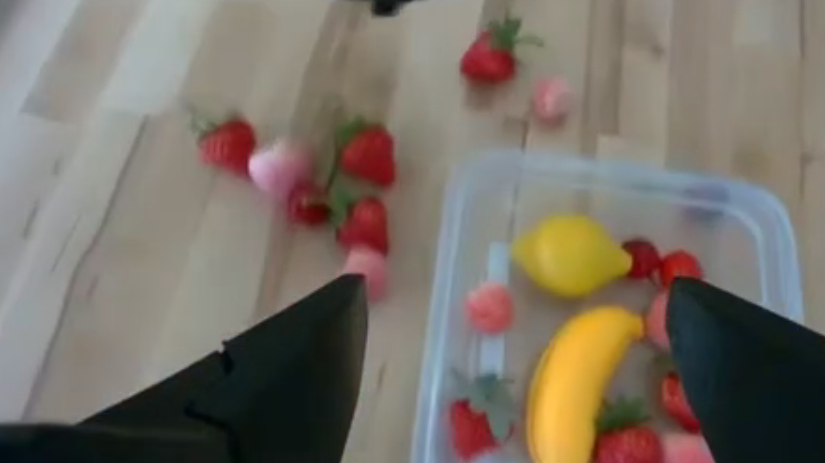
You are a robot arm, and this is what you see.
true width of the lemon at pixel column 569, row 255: 4.6 cm
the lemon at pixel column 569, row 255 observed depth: 31.1 cm
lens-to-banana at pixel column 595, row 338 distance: 30.3 cm
